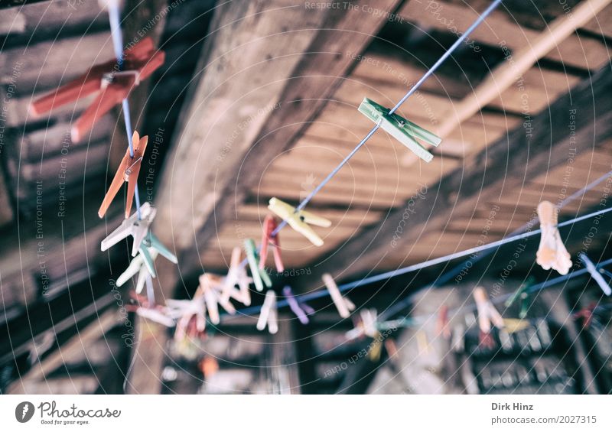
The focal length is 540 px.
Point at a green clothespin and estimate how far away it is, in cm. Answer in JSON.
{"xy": [400, 128], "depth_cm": 36.9}
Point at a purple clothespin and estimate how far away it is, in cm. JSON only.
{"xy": [297, 306], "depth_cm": 86.9}
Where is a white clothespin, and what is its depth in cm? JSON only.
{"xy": [551, 241], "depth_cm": 43.6}
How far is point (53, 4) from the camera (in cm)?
44.1
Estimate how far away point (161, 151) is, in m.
0.562
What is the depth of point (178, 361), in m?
0.848
